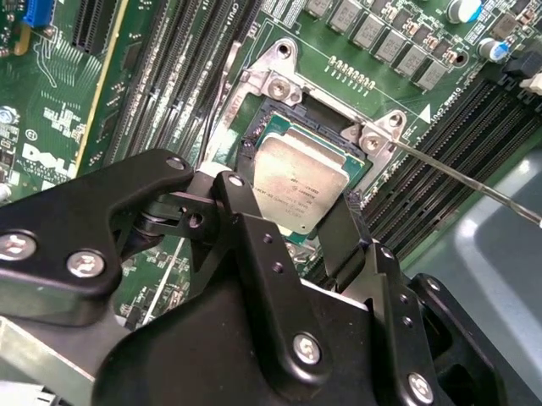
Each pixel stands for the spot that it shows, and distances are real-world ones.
Prompt: What distance is there between point (x=232, y=174) and point (x=461, y=115)?
Response: Approx. 9.9 cm.

Prompt: Distance of point (x=461, y=115) from the lens?
Response: Approx. 13.8 cm.

Prompt: in the picture how much farther away point (x=314, y=269) is than point (x=378, y=189)
Response: Approx. 2.7 cm.

Prompt: Could you estimate how much farther point (x=407, y=185) is from the camera than point (x=232, y=174)?
Response: Approx. 4.2 cm.

Prompt: Given point (x=471, y=145) and point (x=111, y=194), return the one closer to the camera.
Response: Point (x=111, y=194).

